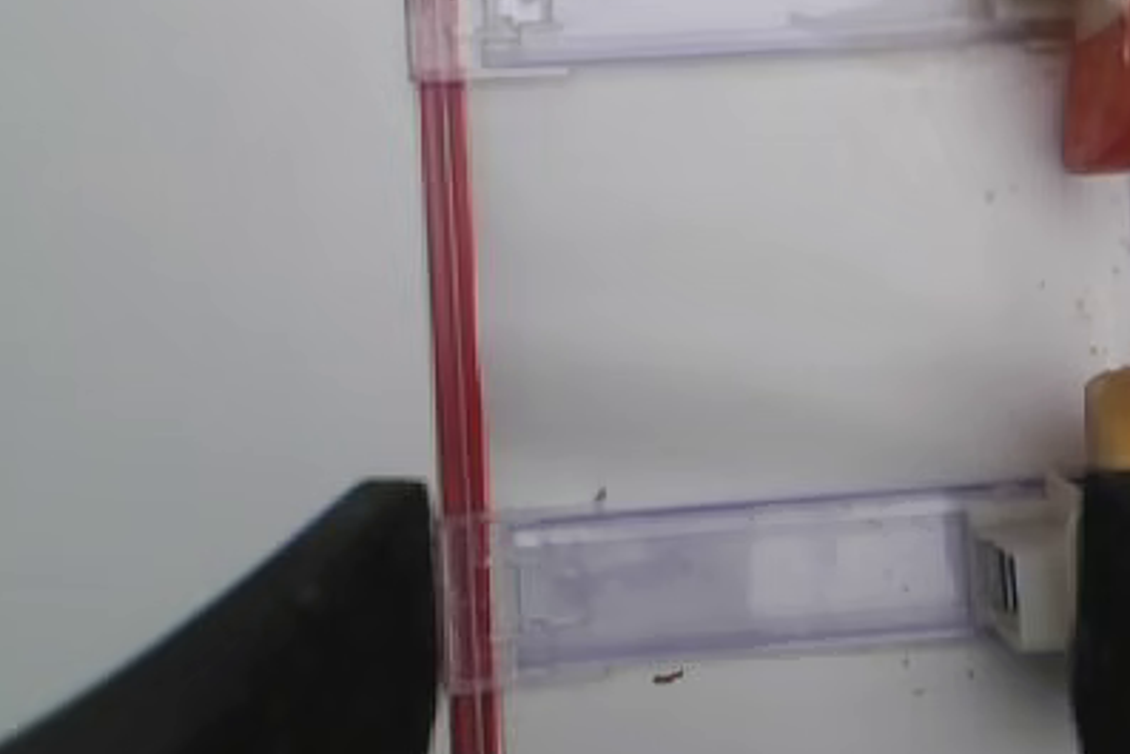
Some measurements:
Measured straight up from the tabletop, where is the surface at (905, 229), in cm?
It's 0.0 cm up.
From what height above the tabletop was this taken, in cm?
It's 32.3 cm up.
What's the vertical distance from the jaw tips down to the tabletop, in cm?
The drop is 20.1 cm.
